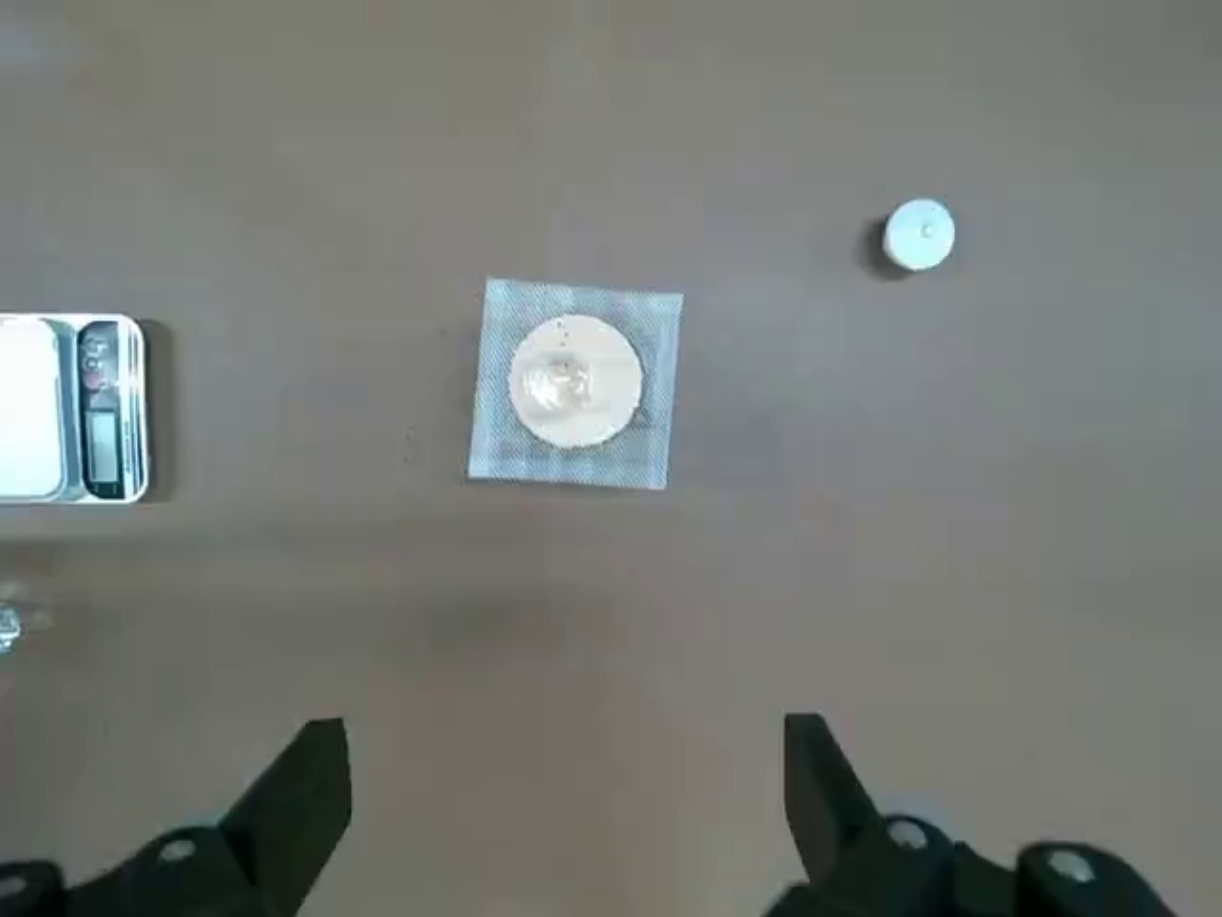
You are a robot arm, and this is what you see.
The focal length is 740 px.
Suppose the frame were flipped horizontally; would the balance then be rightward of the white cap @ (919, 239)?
yes
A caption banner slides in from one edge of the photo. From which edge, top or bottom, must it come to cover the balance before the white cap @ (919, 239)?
bottom
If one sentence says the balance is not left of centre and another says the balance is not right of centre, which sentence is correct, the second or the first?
the second
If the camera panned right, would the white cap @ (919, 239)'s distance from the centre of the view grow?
no
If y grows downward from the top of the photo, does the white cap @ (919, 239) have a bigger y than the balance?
no
